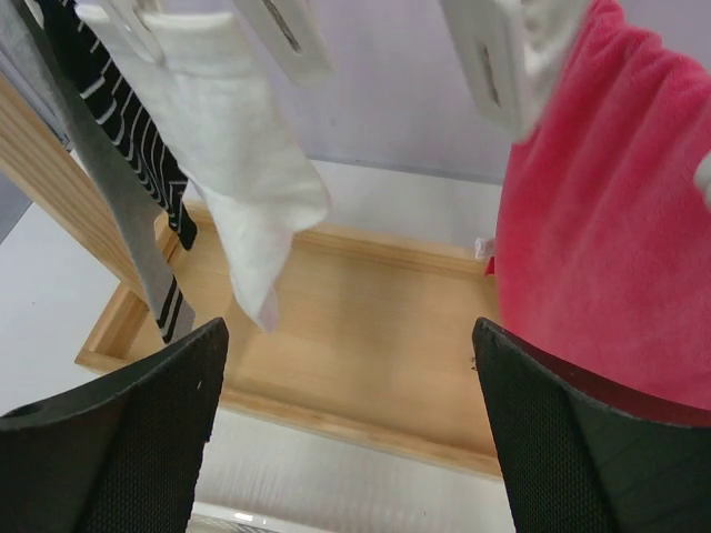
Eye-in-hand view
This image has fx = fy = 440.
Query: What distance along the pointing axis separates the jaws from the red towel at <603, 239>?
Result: 4.4 inches ahead.
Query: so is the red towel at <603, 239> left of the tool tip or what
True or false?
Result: False.
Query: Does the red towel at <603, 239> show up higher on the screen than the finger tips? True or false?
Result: True.
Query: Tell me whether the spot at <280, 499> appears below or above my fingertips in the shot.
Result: The spot at <280, 499> appears below the fingertips in the shot.
